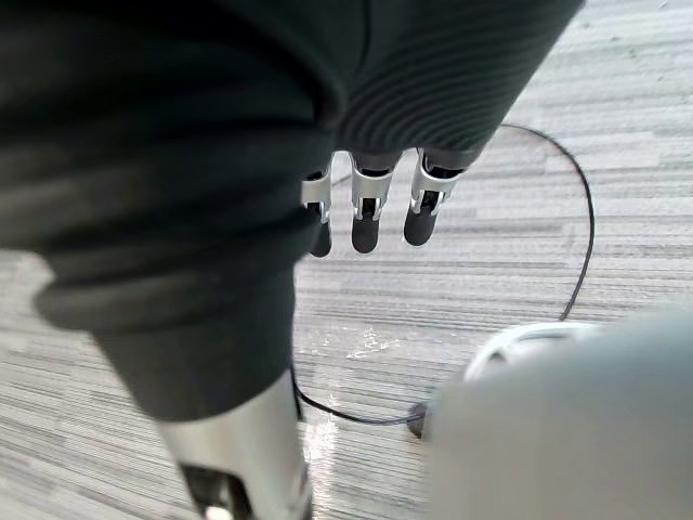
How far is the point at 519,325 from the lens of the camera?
51.7cm

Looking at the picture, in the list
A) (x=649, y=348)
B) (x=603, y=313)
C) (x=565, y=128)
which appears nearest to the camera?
(x=649, y=348)

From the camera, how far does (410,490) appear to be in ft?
1.637

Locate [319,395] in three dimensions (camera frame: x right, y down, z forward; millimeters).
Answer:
(-33, 216, 583)

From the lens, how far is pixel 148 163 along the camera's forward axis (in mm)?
43

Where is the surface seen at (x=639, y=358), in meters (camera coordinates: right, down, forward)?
(0.175, 0.048, 0.189)

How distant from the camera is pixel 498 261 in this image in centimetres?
55.4

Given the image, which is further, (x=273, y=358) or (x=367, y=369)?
(x=367, y=369)

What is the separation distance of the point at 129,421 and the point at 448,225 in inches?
30.57

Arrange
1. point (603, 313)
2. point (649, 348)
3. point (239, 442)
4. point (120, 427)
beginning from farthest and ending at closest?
point (120, 427) → point (603, 313) → point (649, 348) → point (239, 442)

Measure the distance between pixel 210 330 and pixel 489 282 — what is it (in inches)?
22.33

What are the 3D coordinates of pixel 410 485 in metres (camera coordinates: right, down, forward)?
(0.110, 0.323, 0.501)

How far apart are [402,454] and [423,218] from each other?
47.0 centimetres

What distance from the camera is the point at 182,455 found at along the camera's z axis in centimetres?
5.6

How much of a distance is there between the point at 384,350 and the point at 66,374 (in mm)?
795

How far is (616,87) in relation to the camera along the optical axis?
576 mm

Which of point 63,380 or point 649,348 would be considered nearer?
point 649,348

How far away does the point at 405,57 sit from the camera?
0.064 metres

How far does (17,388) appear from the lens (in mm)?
843

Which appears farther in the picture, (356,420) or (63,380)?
(63,380)

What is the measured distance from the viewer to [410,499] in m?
0.496

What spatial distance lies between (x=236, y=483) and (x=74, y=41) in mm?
66

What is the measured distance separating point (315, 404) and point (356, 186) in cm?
50.4
